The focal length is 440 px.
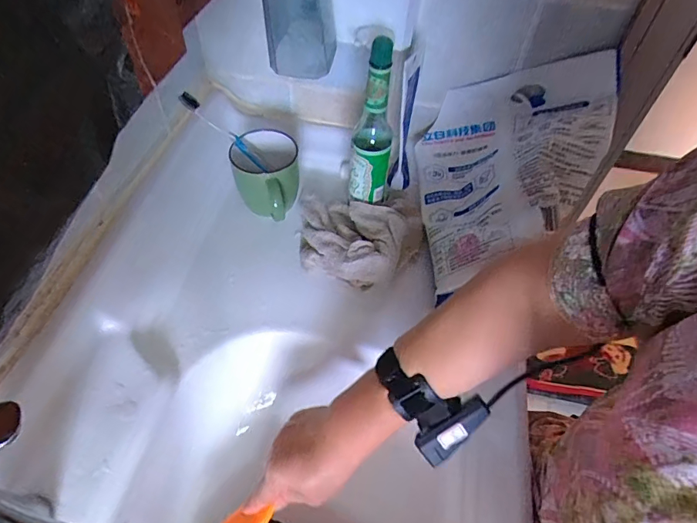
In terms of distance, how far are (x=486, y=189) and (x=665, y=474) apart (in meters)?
0.396

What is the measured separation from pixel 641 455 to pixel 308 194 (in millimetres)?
473

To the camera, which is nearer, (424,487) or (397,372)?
(397,372)

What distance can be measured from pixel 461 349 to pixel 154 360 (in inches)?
12.45

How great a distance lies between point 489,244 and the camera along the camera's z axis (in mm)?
479

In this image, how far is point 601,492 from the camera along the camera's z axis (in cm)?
20.8

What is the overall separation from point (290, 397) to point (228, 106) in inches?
16.62

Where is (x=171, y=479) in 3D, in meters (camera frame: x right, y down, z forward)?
(-0.183, 0.225, 0.450)

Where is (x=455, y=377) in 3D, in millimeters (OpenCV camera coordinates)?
(86, 93, 349)

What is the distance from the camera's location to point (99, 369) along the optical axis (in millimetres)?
439

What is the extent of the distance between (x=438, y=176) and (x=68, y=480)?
521mm

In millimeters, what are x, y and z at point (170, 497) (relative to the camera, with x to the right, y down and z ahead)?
(-184, 243, 450)

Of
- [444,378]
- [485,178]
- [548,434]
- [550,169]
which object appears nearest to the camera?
[444,378]

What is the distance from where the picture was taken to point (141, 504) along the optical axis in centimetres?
41.7

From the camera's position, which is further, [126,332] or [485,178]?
[485,178]

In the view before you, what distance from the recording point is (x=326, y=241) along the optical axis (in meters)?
0.534

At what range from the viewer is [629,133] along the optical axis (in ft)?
1.930

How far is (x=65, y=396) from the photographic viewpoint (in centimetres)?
42.1

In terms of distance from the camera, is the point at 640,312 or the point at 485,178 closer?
the point at 640,312

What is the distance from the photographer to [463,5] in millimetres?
517

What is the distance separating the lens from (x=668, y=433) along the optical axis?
0.609ft

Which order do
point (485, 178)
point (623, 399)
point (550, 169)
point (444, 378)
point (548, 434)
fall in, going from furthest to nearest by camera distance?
point (485, 178) > point (550, 169) > point (548, 434) > point (444, 378) > point (623, 399)

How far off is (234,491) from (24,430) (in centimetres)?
22.3
